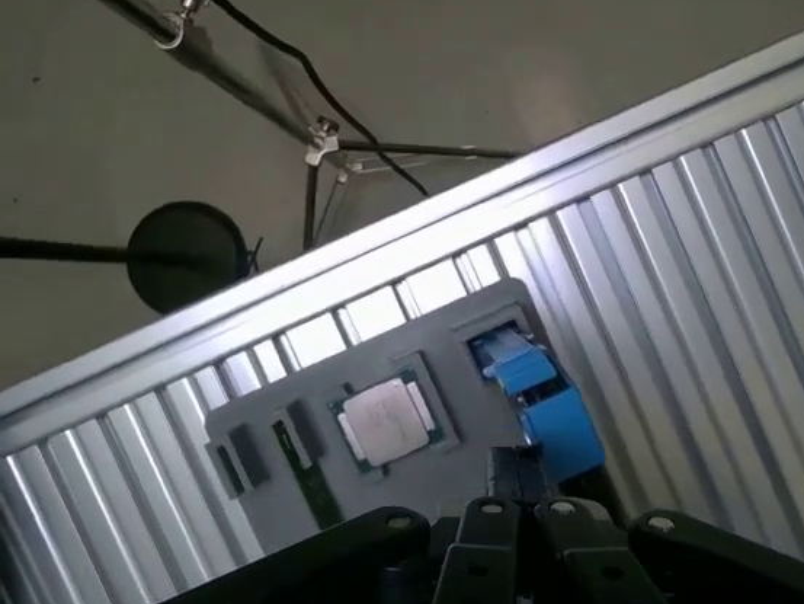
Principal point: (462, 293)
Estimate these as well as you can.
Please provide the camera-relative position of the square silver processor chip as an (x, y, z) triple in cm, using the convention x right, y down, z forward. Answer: -4.4, 7.1, 32.4
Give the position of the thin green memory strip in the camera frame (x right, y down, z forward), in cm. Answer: -8.4, 11.5, 32.7
